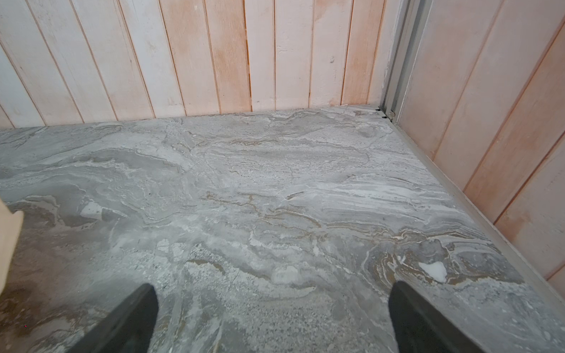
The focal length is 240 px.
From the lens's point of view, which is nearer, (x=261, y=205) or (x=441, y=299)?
(x=441, y=299)

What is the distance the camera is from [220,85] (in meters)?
0.453

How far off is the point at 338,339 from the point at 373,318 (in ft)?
0.104

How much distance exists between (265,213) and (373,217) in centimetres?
11.6

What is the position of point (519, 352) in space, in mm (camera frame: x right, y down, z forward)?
(160, 111, 180)

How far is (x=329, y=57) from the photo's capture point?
0.443 meters

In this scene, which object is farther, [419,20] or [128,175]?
[419,20]

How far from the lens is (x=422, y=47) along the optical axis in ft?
1.321

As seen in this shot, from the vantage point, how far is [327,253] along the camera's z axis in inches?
9.16

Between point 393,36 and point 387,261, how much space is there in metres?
0.387

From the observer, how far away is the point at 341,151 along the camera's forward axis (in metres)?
0.351

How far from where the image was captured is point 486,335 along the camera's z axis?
7.34 inches

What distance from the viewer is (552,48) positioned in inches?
9.49

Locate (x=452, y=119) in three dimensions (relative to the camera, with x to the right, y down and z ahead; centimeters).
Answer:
(25.1, -8.0, 36.5)

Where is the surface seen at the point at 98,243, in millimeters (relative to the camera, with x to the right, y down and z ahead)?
(-186, 63, 237)

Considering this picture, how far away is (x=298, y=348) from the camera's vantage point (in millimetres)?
179

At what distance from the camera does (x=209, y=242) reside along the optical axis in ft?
0.788

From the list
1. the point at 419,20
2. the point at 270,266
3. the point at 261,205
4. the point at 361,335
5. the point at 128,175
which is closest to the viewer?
the point at 361,335

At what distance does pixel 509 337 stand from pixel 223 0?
1.626 ft

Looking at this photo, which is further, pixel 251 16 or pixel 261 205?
pixel 251 16

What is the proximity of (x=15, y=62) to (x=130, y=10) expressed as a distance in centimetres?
24.0

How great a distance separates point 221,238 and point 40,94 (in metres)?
0.490

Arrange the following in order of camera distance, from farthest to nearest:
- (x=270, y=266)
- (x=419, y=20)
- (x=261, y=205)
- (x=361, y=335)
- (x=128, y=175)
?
(x=419, y=20) → (x=128, y=175) → (x=261, y=205) → (x=270, y=266) → (x=361, y=335)
